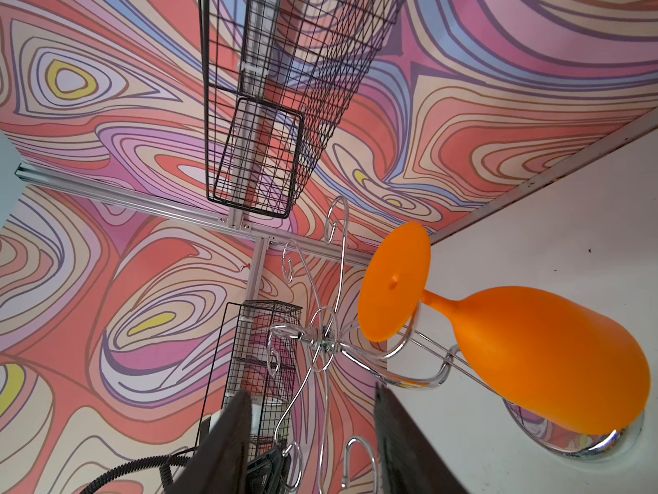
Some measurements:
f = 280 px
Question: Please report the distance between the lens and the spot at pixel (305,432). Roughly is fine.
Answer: That's 67 cm.

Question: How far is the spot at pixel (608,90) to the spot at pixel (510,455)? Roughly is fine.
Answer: Close to 45 cm.

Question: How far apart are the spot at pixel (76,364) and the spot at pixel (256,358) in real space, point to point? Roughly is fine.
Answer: Somewhere around 37 cm.

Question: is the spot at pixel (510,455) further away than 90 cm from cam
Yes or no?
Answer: no

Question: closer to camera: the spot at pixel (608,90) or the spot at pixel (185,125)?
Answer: The spot at pixel (608,90) sits closer.

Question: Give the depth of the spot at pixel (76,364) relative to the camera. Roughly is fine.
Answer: The depth is 54 cm.

